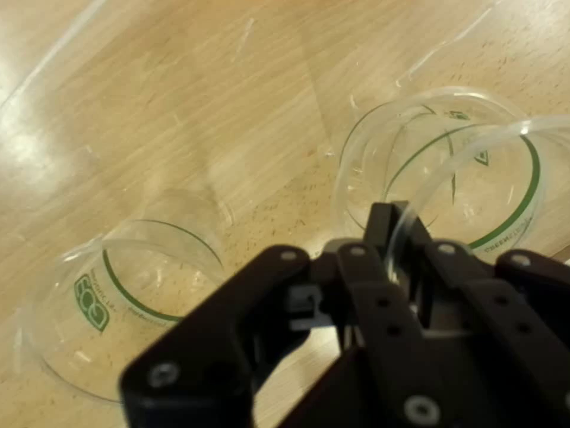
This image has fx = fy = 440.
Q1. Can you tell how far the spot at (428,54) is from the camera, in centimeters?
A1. ~26.0 centimeters.

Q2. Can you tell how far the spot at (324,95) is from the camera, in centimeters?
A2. ~26.9 centimeters.

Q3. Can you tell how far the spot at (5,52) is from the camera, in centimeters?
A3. ~26.3 centimeters.

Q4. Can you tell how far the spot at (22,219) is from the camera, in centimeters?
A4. ~30.2 centimeters.

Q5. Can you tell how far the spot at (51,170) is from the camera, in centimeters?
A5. ~28.9 centimeters.

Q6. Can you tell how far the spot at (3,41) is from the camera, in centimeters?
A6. ~26.1 centimeters.

